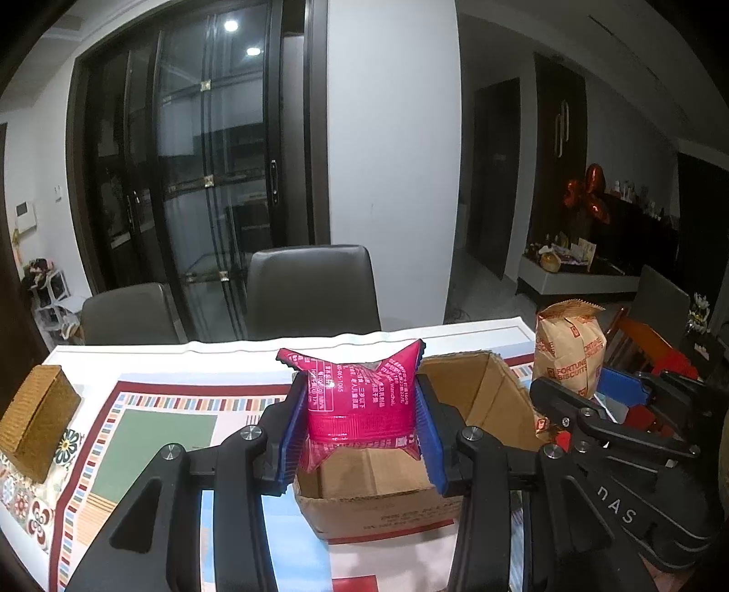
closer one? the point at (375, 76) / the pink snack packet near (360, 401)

The pink snack packet near (360, 401).

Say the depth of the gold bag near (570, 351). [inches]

4.5 in.

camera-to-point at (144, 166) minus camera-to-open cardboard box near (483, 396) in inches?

26.6 in.

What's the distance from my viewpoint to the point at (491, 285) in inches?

98.6 in.

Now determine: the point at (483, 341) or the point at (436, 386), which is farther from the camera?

The point at (483, 341).

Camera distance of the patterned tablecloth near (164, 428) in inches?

14.1 in.

